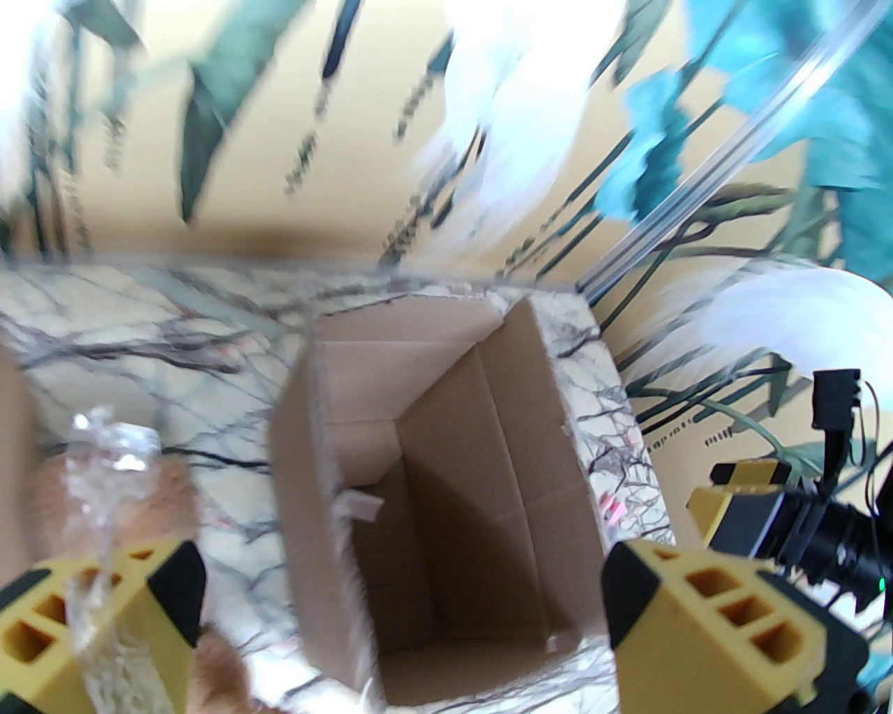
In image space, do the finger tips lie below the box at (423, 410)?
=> Yes
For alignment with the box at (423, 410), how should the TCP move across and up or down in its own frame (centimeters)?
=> 3.3 centimeters right, then 15.8 centimeters down
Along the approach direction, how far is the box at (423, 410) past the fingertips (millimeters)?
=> Roughly 278 millimeters
